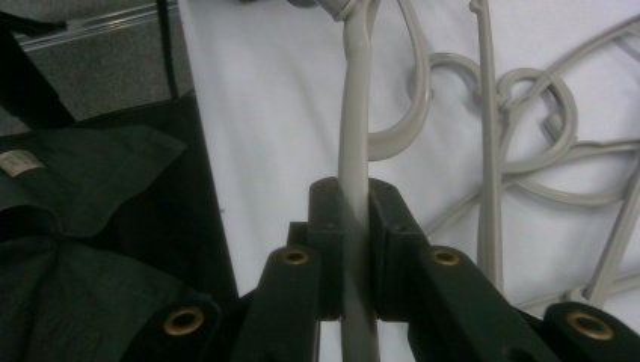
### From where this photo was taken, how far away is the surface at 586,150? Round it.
26 cm

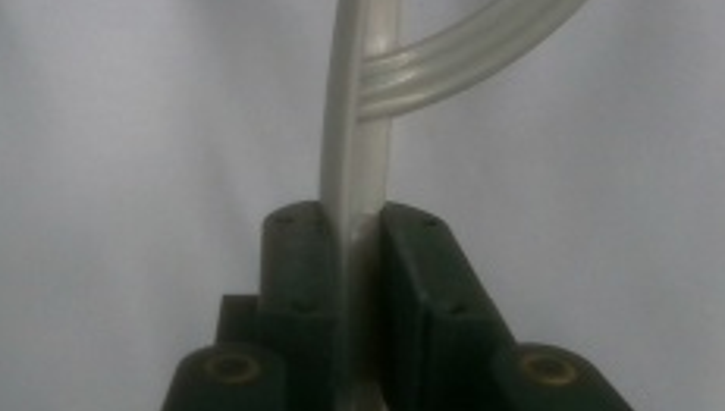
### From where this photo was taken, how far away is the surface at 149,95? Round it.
16 cm

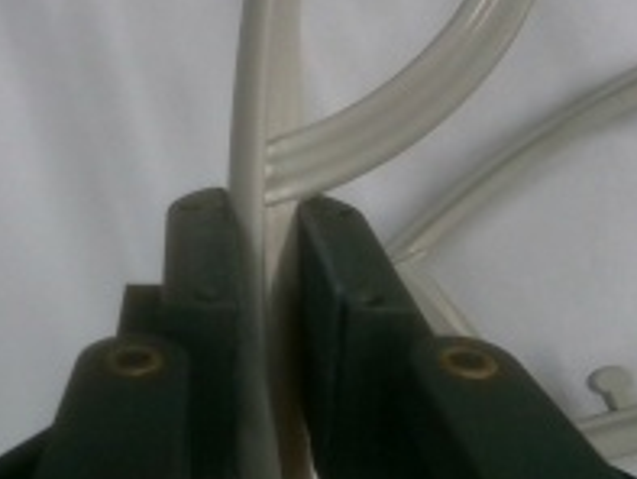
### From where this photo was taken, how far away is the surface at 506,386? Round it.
7 cm

